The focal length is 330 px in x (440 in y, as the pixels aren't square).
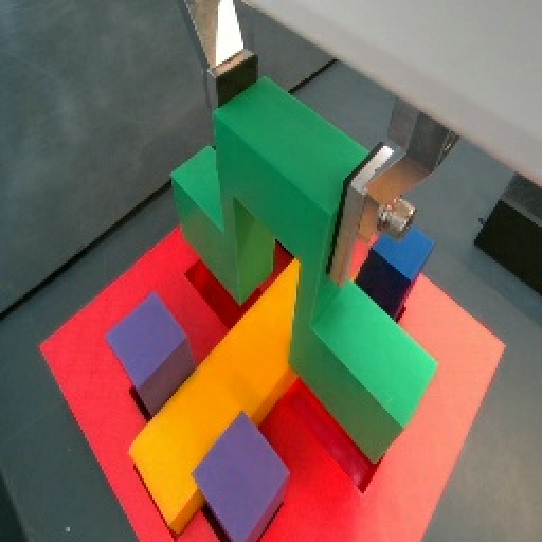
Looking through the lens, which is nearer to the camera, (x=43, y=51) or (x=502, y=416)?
(x=502, y=416)

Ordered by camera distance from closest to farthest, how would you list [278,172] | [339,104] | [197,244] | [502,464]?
[278,172]
[197,244]
[502,464]
[339,104]

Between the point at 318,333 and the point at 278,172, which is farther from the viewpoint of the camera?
the point at 318,333

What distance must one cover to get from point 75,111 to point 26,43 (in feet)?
0.173

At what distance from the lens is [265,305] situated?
20.9cm

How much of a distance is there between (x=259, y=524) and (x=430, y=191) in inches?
13.52

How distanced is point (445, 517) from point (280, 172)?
22.7cm

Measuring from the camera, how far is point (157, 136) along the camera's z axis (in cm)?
35.9

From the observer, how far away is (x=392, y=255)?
0.196 meters

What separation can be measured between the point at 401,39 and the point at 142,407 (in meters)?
0.216

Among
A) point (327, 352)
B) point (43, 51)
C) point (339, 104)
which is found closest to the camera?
point (327, 352)

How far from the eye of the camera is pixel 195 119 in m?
0.382

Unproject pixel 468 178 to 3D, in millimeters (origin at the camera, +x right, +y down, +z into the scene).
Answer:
(243, -84, 391)

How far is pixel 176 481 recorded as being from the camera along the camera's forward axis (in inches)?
6.35

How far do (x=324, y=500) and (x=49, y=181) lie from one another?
0.309m

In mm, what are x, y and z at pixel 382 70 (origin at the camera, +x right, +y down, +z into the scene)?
(25, -32, 69)

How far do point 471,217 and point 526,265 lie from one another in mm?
67

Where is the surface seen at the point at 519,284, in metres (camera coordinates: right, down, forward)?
(0.251, 0.008, 0.323)

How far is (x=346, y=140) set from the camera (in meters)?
0.128

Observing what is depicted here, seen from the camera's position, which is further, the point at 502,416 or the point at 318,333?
the point at 502,416

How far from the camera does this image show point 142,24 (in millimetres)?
345

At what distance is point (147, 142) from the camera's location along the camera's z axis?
13.90 inches

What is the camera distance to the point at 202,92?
385mm
